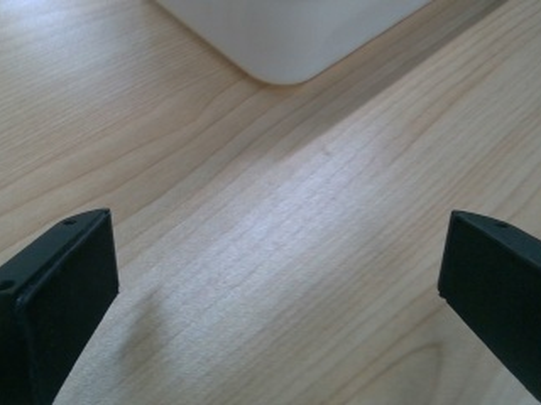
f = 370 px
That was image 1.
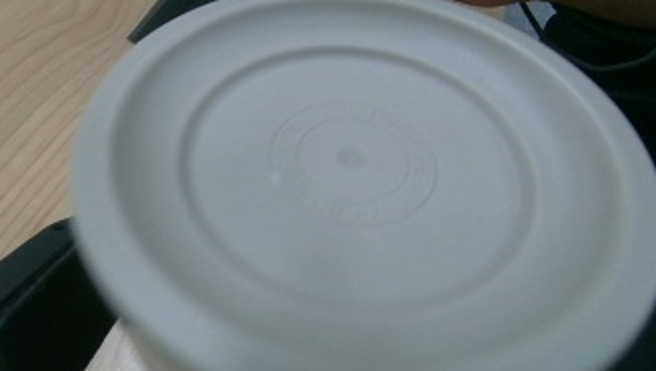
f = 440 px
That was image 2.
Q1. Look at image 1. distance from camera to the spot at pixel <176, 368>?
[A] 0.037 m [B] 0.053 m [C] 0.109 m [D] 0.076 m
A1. C

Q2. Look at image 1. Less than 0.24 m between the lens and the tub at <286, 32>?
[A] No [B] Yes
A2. B

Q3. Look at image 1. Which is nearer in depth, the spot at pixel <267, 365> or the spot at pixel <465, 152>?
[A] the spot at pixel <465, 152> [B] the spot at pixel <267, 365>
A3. B

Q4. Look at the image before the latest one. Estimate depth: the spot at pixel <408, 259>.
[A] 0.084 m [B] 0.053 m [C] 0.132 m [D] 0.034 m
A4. C

